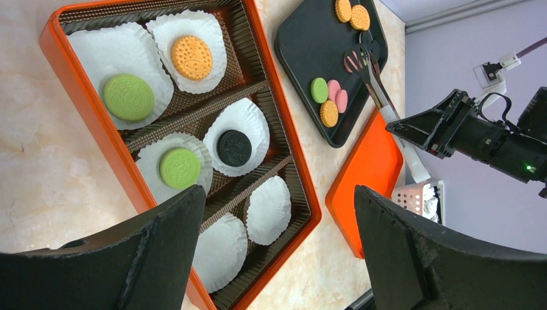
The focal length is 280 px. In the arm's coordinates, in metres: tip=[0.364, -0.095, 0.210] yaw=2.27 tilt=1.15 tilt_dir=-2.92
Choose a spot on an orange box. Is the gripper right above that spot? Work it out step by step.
Orange box: pixel (84, 97)
Where the gripper would land: (145, 183)
Gap right in the picture ≈ -0.063 m
Gap up in the picture ≈ 0.066 m
Picture right, in the arm's axes = (cos(yaw), sin(yaw)) = (cos(2.27), sin(2.27)) = (-0.644, 0.765)
Picture up, in the arm's axes = (-sin(yaw), cos(yaw)) = (-0.765, -0.644)
Move = gap right × picture right + gap up × picture up = -0.063 × (-0.644, 0.765) + 0.066 × (-0.765, -0.644) = (-0.010, -0.091) m
Target = tip + move = (0.364, -0.095) + (-0.010, -0.091) = (0.354, -0.186) m
Distance to move = √((-0.010)² + (-0.091)²) = 0.092 m
Lined up (within 0.02 m)? 0.092 ≥ 0.02, so no
